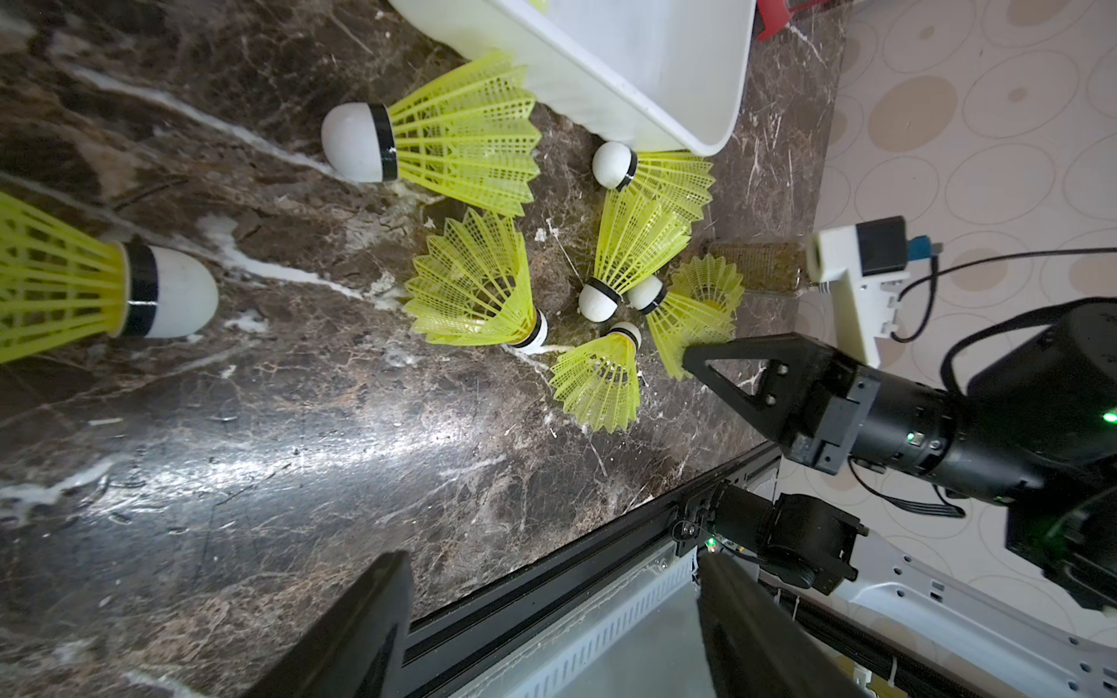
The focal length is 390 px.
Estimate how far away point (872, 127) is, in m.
0.657
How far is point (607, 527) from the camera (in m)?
0.357
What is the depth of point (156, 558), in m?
0.143
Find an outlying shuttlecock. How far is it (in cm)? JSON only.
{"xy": [672, 178], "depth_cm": 26.2}
